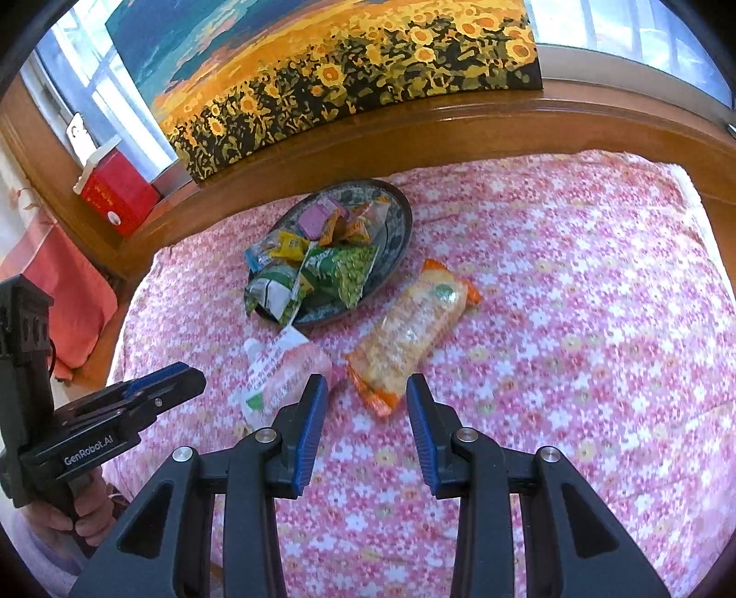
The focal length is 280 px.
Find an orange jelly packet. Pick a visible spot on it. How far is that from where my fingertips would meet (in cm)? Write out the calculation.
Where the fingertips would meet: at (370, 386), depth ≈ 12.9 cm
Orange jelly packet: at (387, 356), depth ≈ 16.9 cm
Ahead = object depth − fingertip depth = 16.9 − 12.9 = 4.0 cm
Right of the fingertips ≈ 1.0 cm
Down from the fingertips ≈ -0.8 cm
Straight-line distance = √(ahead² + right² + down²) = √(4.0² + 1.0² + (-0.8)²) = 4.2 cm
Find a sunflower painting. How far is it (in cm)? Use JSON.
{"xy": [279, 73], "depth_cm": 22.3}
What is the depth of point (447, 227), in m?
0.228
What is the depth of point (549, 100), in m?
0.172
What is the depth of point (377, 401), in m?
0.160
